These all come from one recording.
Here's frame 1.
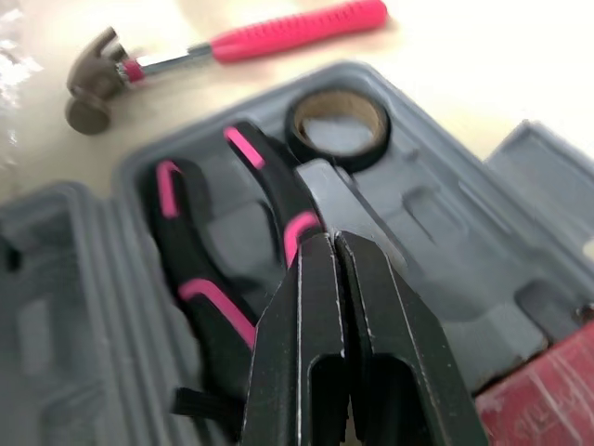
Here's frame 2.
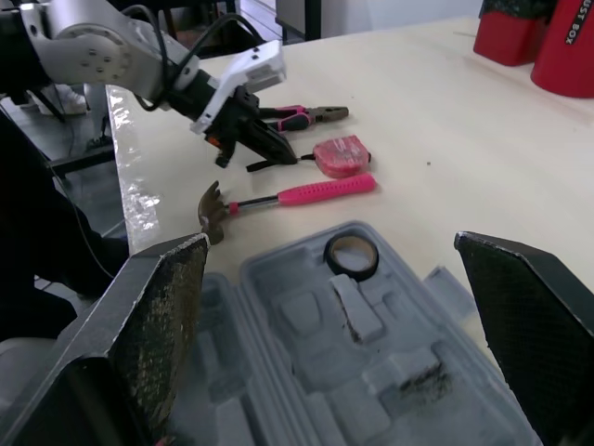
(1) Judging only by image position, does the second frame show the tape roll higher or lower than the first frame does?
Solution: lower
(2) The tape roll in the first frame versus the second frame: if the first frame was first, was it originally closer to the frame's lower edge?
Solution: no
